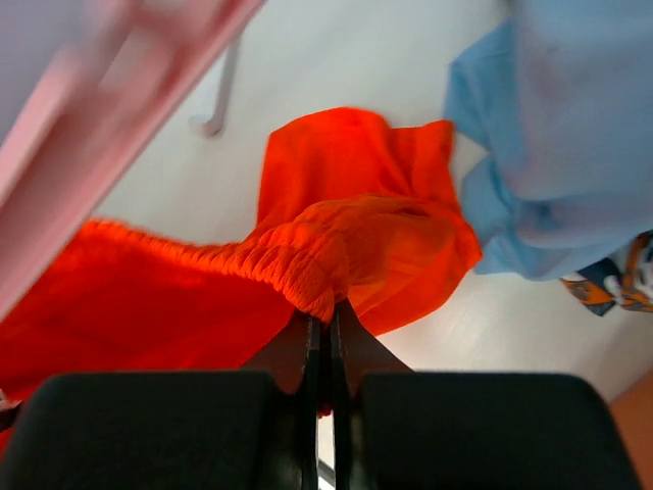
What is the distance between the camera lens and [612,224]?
0.673ft

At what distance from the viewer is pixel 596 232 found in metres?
0.221

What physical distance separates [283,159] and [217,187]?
9.2 centimetres

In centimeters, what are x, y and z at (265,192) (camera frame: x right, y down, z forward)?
(-7.3, -6.4, 44.8)

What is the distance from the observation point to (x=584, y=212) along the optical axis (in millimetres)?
220

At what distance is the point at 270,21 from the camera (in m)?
0.478

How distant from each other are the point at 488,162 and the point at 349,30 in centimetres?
21.9

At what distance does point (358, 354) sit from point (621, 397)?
375mm

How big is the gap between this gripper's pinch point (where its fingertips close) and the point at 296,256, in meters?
0.025

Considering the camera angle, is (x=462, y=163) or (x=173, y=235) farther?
(x=173, y=235)

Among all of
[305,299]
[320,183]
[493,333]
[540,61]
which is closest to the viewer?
[305,299]

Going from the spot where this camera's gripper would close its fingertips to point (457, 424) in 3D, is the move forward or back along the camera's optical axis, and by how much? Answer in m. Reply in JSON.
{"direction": "back", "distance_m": 0.118}

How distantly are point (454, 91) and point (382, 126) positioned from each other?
82 millimetres

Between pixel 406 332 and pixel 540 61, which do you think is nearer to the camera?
pixel 540 61

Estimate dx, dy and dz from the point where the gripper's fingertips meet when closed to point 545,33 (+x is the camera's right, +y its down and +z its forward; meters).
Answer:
(0.110, -0.129, 0.051)

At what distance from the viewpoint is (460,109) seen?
0.407m

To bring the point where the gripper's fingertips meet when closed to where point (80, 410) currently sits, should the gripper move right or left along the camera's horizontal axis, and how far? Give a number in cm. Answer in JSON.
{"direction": "left", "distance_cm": 1.9}

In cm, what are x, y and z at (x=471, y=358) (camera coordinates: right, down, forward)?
(13.9, 10.7, 39.1)

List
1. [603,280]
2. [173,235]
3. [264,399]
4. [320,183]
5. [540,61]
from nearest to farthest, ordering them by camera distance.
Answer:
[264,399] → [540,61] → [603,280] → [320,183] → [173,235]

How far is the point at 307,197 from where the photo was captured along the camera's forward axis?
16.69 inches

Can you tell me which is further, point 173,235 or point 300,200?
point 173,235

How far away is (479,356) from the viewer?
0.389 metres

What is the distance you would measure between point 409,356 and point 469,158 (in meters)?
0.211

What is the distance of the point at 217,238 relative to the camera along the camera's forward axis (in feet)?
1.542

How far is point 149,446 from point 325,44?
1.624 ft

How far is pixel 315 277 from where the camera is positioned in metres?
0.127

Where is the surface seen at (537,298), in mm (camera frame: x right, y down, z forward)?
(198, 47, 381)
